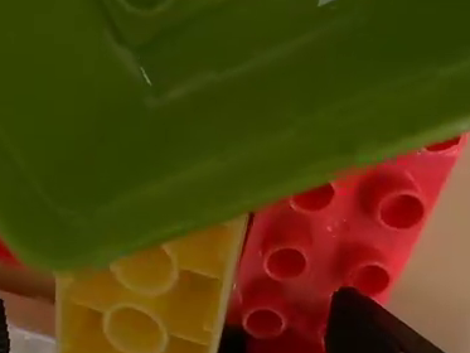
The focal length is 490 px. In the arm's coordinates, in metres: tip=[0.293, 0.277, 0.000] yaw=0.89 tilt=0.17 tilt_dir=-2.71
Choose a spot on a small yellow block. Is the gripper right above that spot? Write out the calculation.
Small yellow block: at (136, 324)
Spot straight below the gripper: (168, 318)
Error right in the image ≈ -0.004 m
Error up in the image ≈ 0.002 m
Image right, in the arm's axes = (cos(yaw), sin(yaw)) = (cos(0.89), sin(0.89)) = (0.629, 0.777)
Image up, in the arm's axes = (-sin(yaw), cos(yaw)) = (-0.777, 0.629)
Move = error right · image right + error up · image up = -0.004 · (0.629, 0.777) + 0.002 · (-0.777, 0.629) = (-0.004, -0.002) m
Goal = tip + move = (0.293, 0.277) + (-0.004, -0.002) = (0.289, 0.275) m
Distance to move = √((-0.004)² + (-0.002)²) = 0.004 m
Lined up (within 0.02 m)? 0.004 < 0.02, so yes
